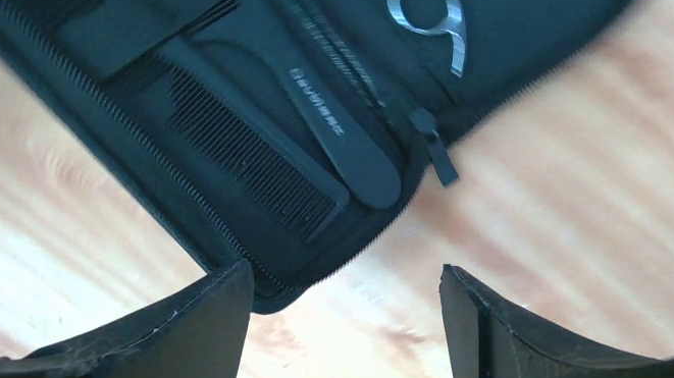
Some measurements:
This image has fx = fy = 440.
Tell me the along-axis distance from the gripper's tips to the black leather zip pouch. I need it in cm. Round it. Answer in JSON.
Answer: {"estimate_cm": 7}
Is the black leather zip pouch sitting left or right of the fingertips? Answer in JSON.
Answer: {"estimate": "left"}
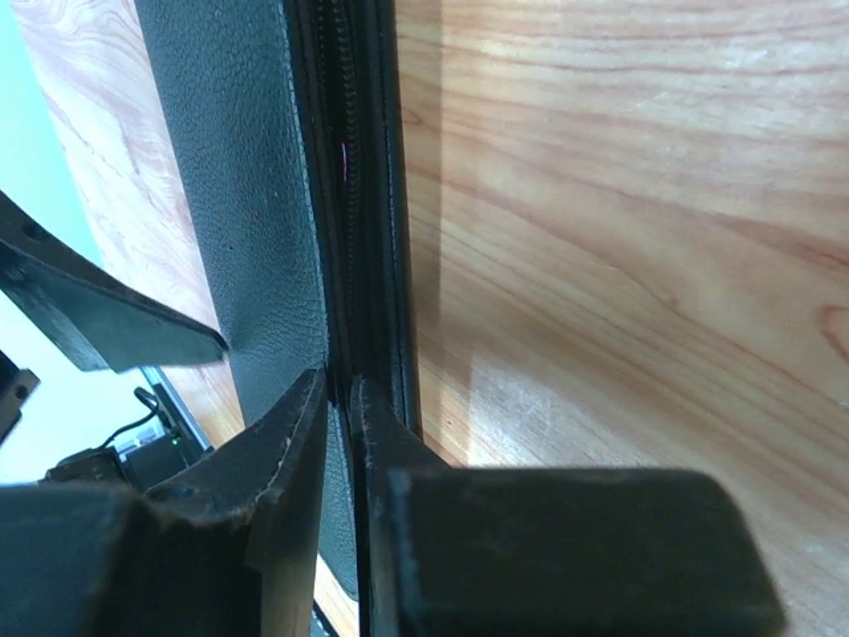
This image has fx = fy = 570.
Tell me the along-axis distance from the gripper's tips to the black leather zip pouch. I need it in cm. Round it. Answer in JSON.
Answer: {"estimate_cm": 5}
Is the black leather zip pouch sitting left or right of the fingertips? Answer in JSON.
Answer: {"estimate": "left"}
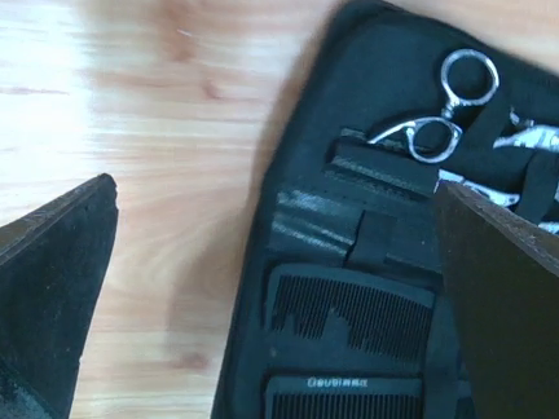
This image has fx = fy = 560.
Tell me the along-axis distance from the gripper's tips to the scissors @ (408,127). I need it in cm. Round it. Answer in JSON.
Answer: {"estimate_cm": 8}
Is the case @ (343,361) sitting left or right of the fingertips? Answer in JSON.
Answer: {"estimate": "right"}
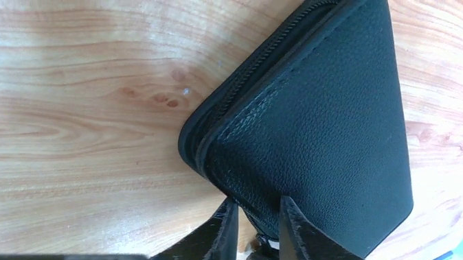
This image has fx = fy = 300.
Tell me the along-axis distance from the gripper's tips to the black leather zip pouch. I need it in cm. Round it. Answer in JSON.
Answer: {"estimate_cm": 2}
Is the black leather zip pouch sitting left or right of the fingertips? Answer in JSON.
Answer: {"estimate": "right"}
